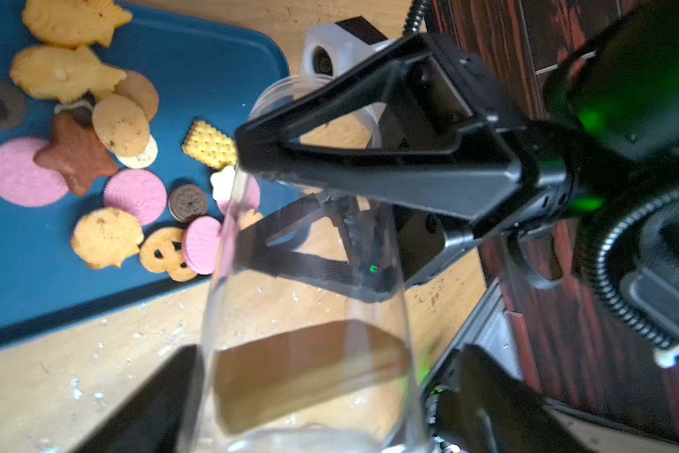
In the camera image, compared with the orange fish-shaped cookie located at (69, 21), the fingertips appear lower.
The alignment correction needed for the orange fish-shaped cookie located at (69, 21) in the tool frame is 7.1 inches to the left and 3.4 inches up.
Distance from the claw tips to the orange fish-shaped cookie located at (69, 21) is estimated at 10.6 inches.
